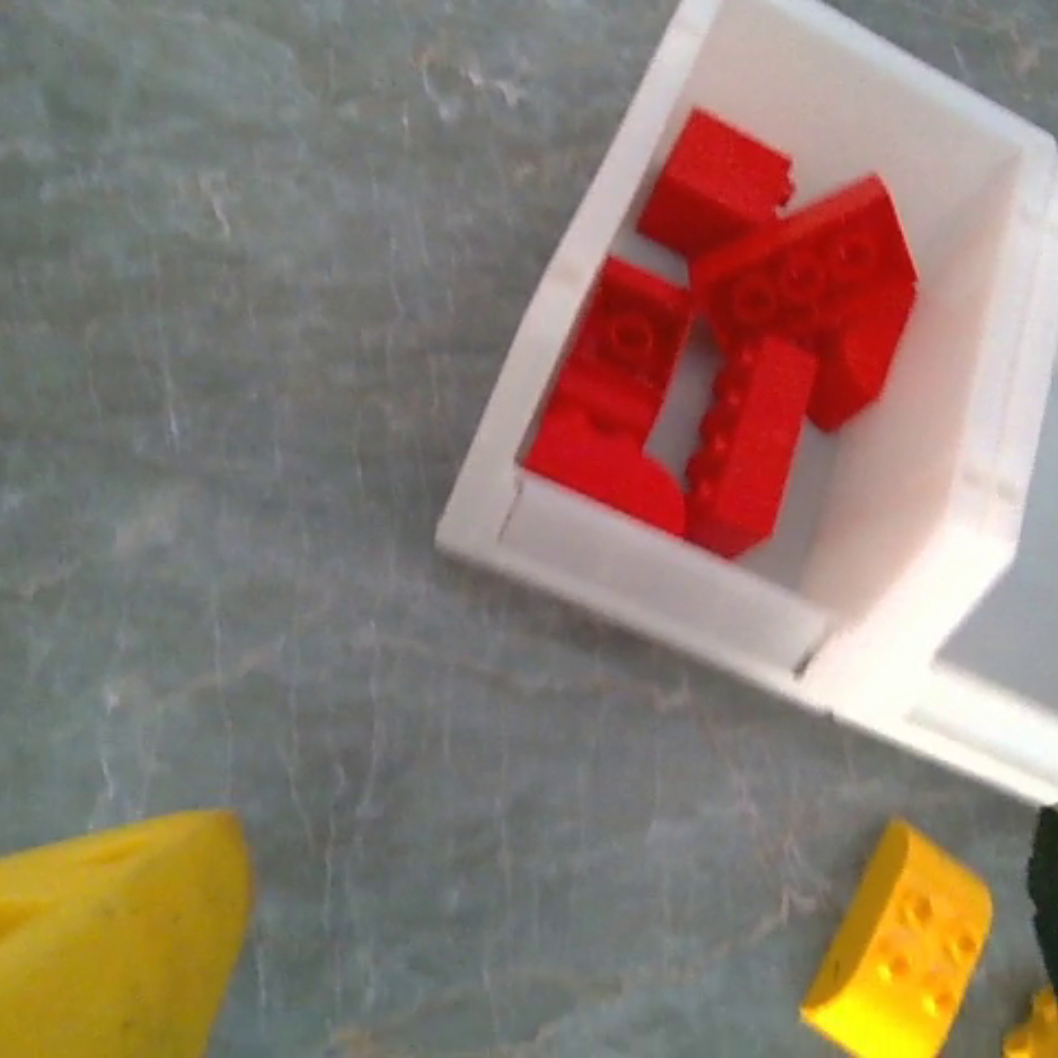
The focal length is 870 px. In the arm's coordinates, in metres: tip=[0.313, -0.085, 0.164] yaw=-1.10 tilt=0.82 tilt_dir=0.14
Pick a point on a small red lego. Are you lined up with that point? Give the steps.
Small red lego: at (726, 181)
Going straight down, the gripper lands at: (449, 829)
Error right in the picture ≈ 0.073 m
Error up in the picture ≈ 0.196 m
Picture right, in the arm's axes = (cos(yaw), sin(yaw)) = (cos(-1.10), sin(-1.10)) = (0.454, -0.891)
Picture up, in the arm's axes = (-sin(yaw), cos(yaw)) = (0.891, 0.454)
Move = error right × picture right + error up × picture up = 0.073 × (0.454, -0.891) + 0.196 × (0.891, 0.454) = (0.208, 0.024) m
New position = tip + move = (0.313, -0.085) + (0.208, 0.024) = (0.521, -0.061) m
Length of the move = √(0.208² + 0.024²) = 0.209 m
Lined up (within 0.02 m)? 0.209 ≥ 0.02, so no
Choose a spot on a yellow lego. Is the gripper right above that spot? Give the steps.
Yellow lego: at (902, 957)
Going straight down, the gripper lands at: (449, 829)
Error right in the picture ≈ 0.122 m
Error up in the picture ≈ -0.035 m
Picture right, in the arm's axes = (cos(yaw), sin(yaw)) = (cos(-1.10), sin(-1.10)) = (0.454, -0.891)
Picture up, in the arm's axes = (-sin(yaw), cos(yaw)) = (0.891, 0.454)
Move = error right × picture right + error up × picture up = 0.122 × (0.454, -0.891) + (-0.035) × (0.891, 0.454) = (0.024, -0.125) m
New position = tip + move = (0.313, -0.085) + (0.024, -0.125) = (0.337, -0.210) m
Length of the move = √(0.024² + (-0.125)²) = 0.127 m
Lined up (within 0.02 m)? 0.127 ≥ 0.02, so no
